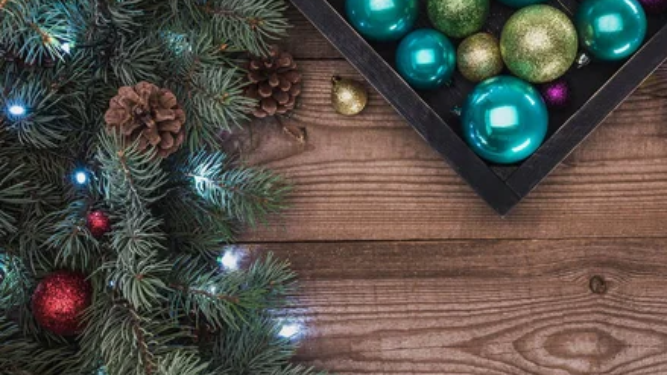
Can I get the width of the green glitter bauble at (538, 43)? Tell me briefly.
About 0.067 metres, judging by the image.
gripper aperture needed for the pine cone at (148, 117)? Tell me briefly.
roughly 0.067 metres
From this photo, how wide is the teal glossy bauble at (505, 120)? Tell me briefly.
roughly 0.074 metres
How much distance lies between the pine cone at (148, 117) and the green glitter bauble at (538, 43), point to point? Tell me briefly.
~0.331 metres
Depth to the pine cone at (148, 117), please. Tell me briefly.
0.934 metres or so.
